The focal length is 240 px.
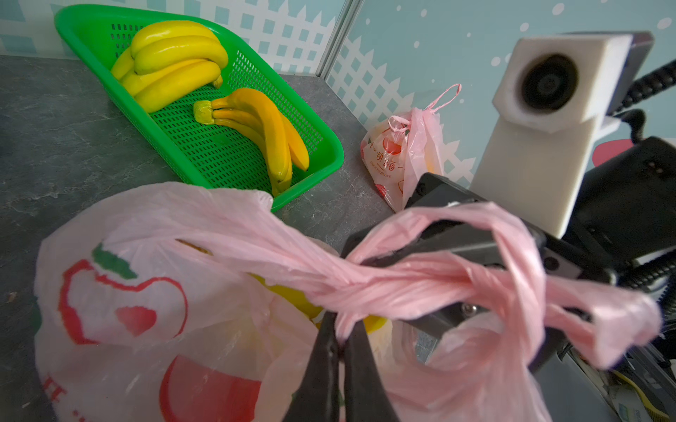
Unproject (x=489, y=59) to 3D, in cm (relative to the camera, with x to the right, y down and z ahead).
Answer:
(35.0, -32.1, 55.7)

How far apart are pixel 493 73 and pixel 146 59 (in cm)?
68.6

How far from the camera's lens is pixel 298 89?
0.682 metres

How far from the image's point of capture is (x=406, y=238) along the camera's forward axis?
91mm

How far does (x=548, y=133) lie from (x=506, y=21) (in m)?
0.604

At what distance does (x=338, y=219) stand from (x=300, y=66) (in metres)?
0.557

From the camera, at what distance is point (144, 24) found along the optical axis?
1.237 ft

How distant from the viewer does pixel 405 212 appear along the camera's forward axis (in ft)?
0.306

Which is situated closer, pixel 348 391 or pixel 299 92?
pixel 348 391

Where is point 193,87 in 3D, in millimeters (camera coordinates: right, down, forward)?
(-250, -185, 397)

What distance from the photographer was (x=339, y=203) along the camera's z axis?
0.501 metres

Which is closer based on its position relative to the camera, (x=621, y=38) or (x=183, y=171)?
(x=621, y=38)

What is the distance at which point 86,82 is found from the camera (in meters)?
0.367

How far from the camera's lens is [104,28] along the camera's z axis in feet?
1.110

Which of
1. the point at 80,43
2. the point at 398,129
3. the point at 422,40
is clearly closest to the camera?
the point at 80,43

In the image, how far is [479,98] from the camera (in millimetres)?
592

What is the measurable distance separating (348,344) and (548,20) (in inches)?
27.73
